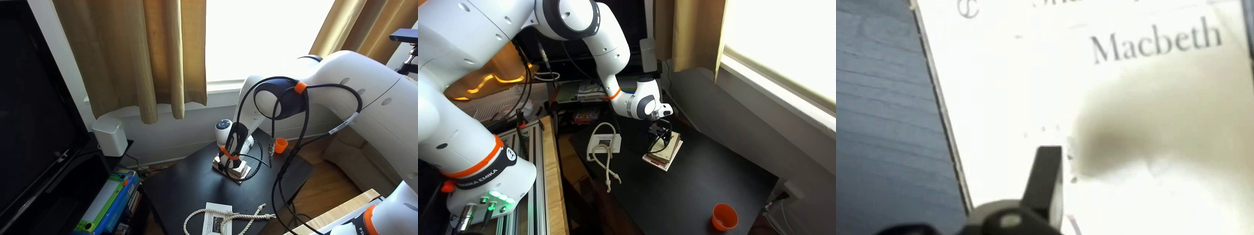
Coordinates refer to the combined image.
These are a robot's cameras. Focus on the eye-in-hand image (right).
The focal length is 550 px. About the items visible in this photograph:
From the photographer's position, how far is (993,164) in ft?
0.59

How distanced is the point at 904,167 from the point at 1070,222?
9.3 cm

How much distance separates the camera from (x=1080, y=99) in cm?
16.4

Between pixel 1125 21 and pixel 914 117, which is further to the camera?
pixel 914 117

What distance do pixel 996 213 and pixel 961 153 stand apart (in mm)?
66

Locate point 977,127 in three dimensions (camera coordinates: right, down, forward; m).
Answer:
(-0.021, 0.003, 0.177)

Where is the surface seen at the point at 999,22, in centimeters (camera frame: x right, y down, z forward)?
(-1.3, -2.9, 16.6)

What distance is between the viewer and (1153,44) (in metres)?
0.15

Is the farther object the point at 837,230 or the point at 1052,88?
the point at 837,230

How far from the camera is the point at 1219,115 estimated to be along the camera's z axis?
152 mm

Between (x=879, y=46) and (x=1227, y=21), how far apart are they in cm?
14.1

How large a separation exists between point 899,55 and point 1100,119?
99 mm

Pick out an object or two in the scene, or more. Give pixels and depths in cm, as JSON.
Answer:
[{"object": "top book", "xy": [1102, 92], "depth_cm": 16.1}, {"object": "worn Macbeth", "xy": [1161, 100], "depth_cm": 15.6}]

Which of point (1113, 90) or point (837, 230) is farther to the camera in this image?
point (837, 230)

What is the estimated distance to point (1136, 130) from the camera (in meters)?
0.16

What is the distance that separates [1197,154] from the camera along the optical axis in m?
0.16

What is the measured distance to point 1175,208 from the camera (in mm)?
163

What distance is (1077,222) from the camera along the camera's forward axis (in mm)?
175
